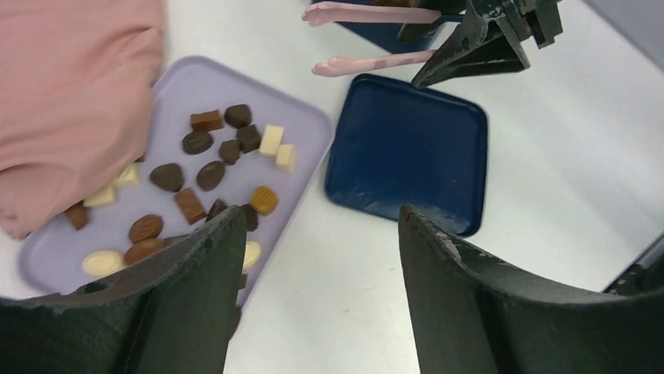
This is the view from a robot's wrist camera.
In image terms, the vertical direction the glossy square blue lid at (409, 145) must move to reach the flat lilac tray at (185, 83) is up.
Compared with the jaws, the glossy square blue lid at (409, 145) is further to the right in the image.
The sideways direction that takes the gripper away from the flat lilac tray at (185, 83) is right.
